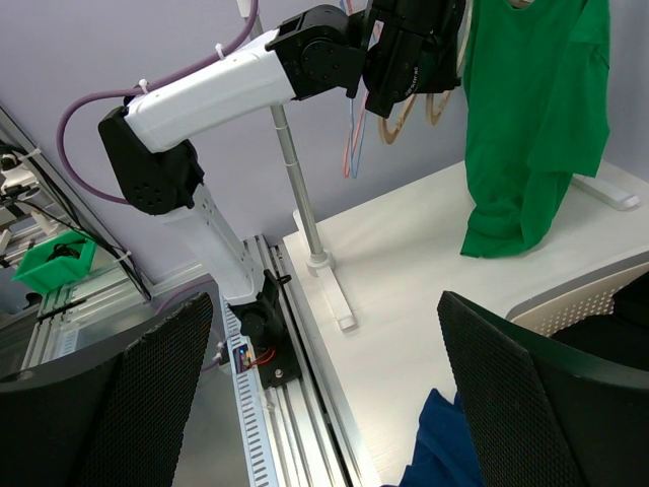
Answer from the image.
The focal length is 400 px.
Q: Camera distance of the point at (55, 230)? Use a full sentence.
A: The camera sees the point at (55, 230) at a depth of 119 cm.
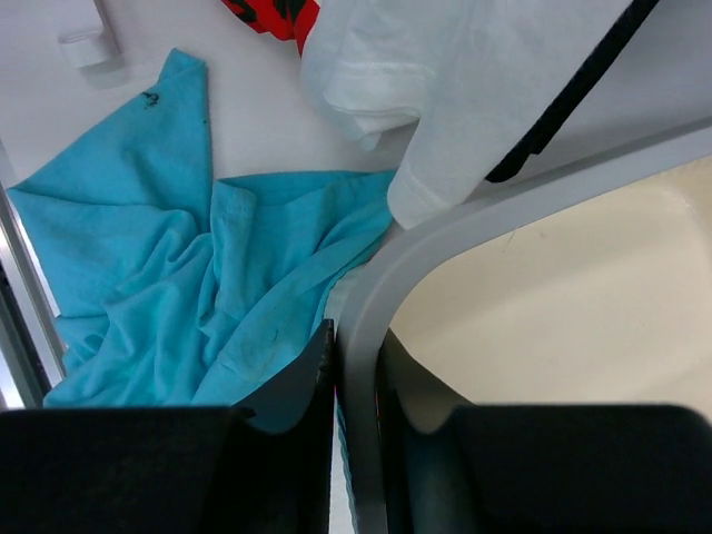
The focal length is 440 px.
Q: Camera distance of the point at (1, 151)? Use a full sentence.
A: The camera sees the point at (1, 151) at a depth of 28 cm.
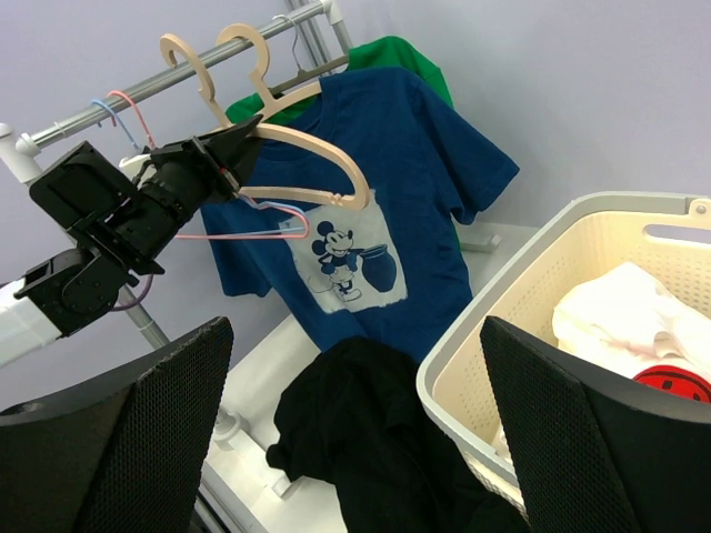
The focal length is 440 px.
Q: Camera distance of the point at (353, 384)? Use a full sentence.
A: The camera sees the point at (353, 384) at a depth of 58 cm.
